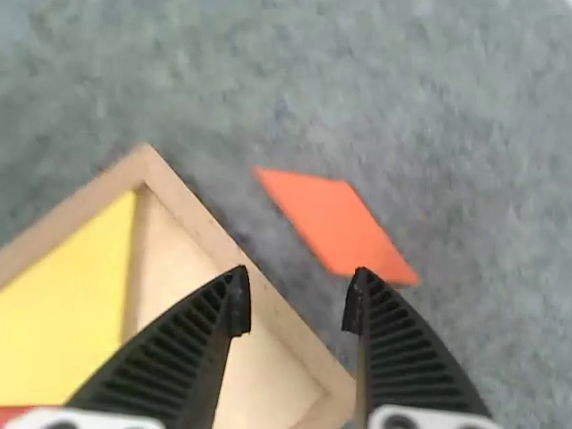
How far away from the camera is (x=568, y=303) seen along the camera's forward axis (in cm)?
19.7

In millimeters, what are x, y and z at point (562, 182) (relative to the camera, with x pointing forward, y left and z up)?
(202, -127, 15)

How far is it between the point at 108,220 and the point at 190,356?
0.237 feet

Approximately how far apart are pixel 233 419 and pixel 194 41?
141mm

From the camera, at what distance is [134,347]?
9.1cm

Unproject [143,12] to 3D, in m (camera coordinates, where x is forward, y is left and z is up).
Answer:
(0.164, 0.053, 0.076)

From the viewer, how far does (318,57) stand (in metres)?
0.180

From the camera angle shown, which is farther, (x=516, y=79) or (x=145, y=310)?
(x=516, y=79)

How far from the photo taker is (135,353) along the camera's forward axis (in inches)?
3.52

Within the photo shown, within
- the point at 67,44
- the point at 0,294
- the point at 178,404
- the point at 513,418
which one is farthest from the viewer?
the point at 513,418

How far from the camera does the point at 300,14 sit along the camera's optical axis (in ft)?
0.589

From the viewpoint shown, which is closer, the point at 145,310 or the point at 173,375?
the point at 173,375

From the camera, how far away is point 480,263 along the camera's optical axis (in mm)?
189

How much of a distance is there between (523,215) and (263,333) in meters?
0.127

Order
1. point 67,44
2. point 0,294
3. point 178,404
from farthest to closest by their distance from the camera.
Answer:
point 67,44, point 0,294, point 178,404

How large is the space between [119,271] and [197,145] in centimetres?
5.4

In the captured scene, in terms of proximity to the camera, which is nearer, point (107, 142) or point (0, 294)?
point (0, 294)

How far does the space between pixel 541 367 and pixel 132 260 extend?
0.576 feet

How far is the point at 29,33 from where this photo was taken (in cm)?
15.4

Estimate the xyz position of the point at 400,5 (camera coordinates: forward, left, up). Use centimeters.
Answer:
(19.1, -5.0, 9.1)

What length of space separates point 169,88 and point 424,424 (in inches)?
5.48

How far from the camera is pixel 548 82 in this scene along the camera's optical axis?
205 millimetres

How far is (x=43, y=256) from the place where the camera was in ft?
0.459
